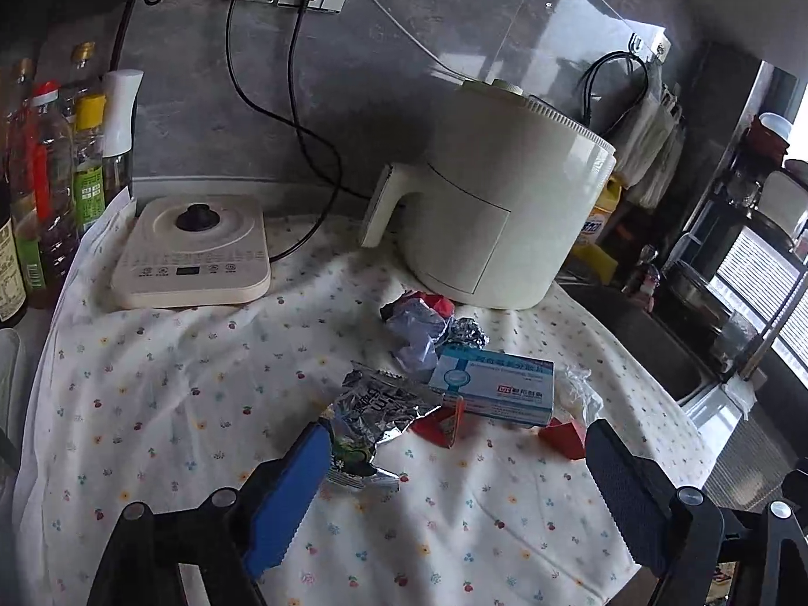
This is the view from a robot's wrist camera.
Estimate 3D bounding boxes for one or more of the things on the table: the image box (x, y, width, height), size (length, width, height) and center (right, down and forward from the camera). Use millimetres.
- crumpled silver foil wrapper: [323, 362, 119, 128]; [84, 68, 38]; [-24, 84, 232] mm

